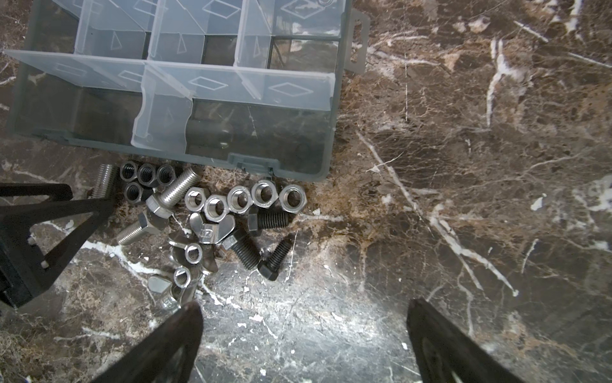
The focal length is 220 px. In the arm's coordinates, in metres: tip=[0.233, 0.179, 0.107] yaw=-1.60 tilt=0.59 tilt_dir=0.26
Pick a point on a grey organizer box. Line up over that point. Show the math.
Grey organizer box: at (230, 69)
Spot straight below the gripper: (324, 261)
Error right in the image: about -0.060 m
Error up in the image: about 0.135 m
Image right, in the arm's axes = (cos(yaw), sin(yaw)) = (cos(-1.60), sin(-1.60)) = (-0.029, -1.000)
Image up, in the arm's axes = (-sin(yaw), cos(yaw)) = (1.000, -0.029)
Move = error right * image right + error up * image up = -0.060 * (-0.029, -1.000) + 0.135 * (1.000, -0.029) = (0.137, 0.056) m
Target = tip + move = (0.233, 0.179) + (0.137, 0.056) = (0.370, 0.235) m
Distance to move = sqrt(0.137^2 + 0.056^2) = 0.148 m
Lined up before the move (within 0.02 m)? 0.148 >= 0.02, so no
